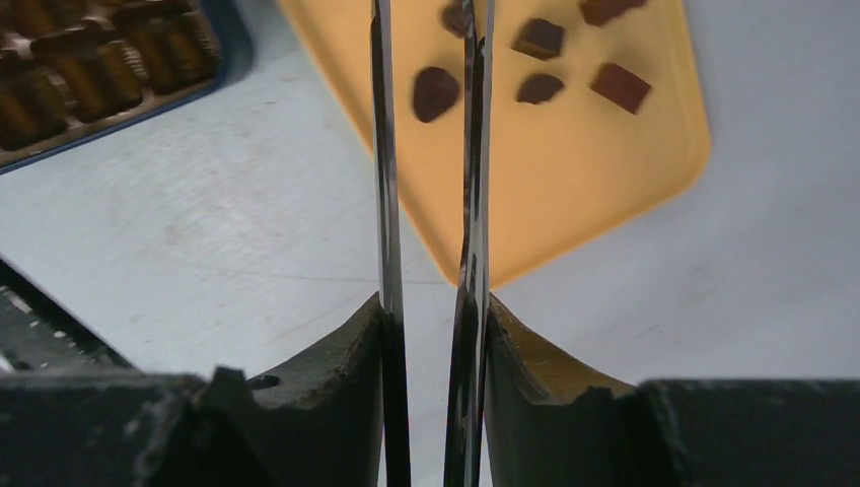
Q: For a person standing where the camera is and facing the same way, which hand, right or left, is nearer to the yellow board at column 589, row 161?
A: right
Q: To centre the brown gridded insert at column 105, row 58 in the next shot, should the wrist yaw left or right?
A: left
